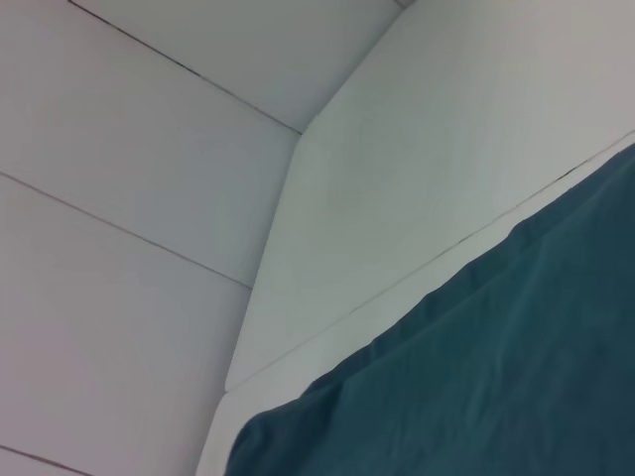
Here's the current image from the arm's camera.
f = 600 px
closer to camera (the spot at pixel <230, 314> vs the spot at pixel <420, 191>) ... the spot at pixel <420, 191>
foreground pick, the spot at pixel <407, 19> vs the spot at pixel <538, 181> ... the spot at pixel <538, 181>
the spot at pixel <395, 40> observed depth ... 1009 millimetres
camera depth of the spot at pixel <334, 50> ... 1125 millimetres
depth reading for the spot at pixel <517, 141> ... 521 millimetres
the spot at pixel <538, 181> ↔ the spot at pixel <230, 314> distance ... 723 millimetres
distance the spot at pixel <407, 19> to the spot at pixel <420, 191> ... 473 millimetres
